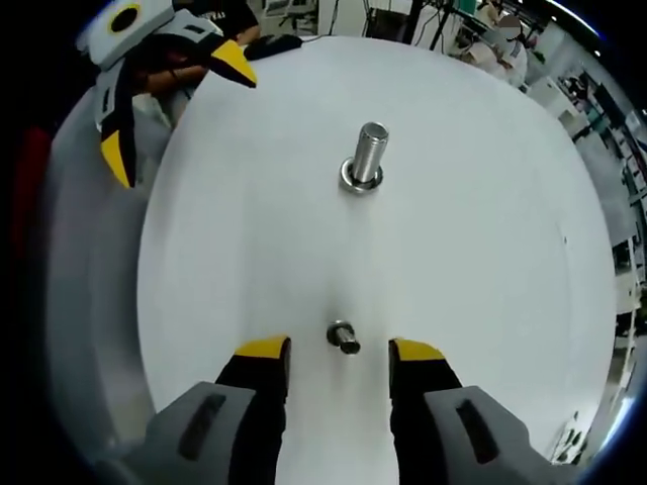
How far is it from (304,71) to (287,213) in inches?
9.55

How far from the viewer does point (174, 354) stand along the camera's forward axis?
5.47 inches

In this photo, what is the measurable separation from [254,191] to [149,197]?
141 mm

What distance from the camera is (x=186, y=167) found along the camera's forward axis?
0.188 m

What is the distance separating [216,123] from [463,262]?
1.031 ft

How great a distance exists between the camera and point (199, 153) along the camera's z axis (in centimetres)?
19.3

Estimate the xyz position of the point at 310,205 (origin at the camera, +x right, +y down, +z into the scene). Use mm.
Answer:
(-17, -35, 180)

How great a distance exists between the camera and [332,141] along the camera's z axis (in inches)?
7.84

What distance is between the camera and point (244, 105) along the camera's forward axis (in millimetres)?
215

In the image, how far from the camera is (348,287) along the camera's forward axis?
6.43 inches

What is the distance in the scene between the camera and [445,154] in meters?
0.205

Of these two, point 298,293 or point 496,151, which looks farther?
point 496,151

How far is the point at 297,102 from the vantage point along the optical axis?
216 millimetres

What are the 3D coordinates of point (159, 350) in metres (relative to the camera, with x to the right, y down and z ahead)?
(-0.164, 0.099, 0.138)

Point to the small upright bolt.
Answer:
(344, 336)

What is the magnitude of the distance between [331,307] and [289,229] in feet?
0.232

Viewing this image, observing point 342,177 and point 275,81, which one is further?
point 275,81

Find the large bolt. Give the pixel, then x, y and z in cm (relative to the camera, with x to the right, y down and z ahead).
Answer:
(364, 156), at (2.4, -6.4, 14.0)

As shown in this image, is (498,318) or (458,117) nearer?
(498,318)
